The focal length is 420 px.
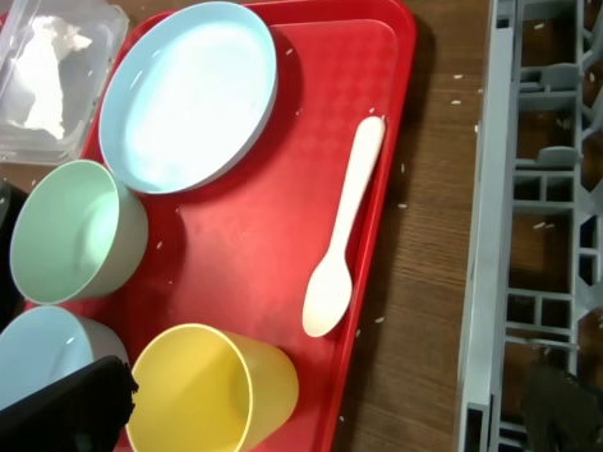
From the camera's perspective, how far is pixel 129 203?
339 mm

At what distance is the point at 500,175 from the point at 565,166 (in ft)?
0.310

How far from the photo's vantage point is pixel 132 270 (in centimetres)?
33.7

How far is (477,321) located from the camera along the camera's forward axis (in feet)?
0.500

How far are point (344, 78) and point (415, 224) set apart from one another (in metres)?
0.132

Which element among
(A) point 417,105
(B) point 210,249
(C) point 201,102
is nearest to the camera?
(A) point 417,105

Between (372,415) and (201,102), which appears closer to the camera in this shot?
(372,415)

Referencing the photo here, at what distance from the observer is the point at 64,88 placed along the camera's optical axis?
423mm

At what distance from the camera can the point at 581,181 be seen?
23.4 centimetres

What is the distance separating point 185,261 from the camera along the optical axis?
1.108 feet

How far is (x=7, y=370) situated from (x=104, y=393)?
0.319 metres

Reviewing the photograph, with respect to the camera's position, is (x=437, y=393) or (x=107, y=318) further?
(x=107, y=318)

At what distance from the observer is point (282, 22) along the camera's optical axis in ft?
1.187

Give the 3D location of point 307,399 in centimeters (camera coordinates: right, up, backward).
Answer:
(0.4, -11.2, -26.9)

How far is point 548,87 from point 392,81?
0.345 feet

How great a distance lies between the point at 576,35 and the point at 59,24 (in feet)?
1.380

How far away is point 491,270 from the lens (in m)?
0.156

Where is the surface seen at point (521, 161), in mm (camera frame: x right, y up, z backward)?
(131, 38, -237)

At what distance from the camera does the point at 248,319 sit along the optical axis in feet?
0.988

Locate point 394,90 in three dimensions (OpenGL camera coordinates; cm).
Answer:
(6.7, 9.9, -29.6)

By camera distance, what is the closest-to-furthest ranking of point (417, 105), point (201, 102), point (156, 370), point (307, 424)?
point (156, 370), point (307, 424), point (417, 105), point (201, 102)

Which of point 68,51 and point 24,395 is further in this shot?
point 68,51

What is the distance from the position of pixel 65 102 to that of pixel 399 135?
33.6 cm
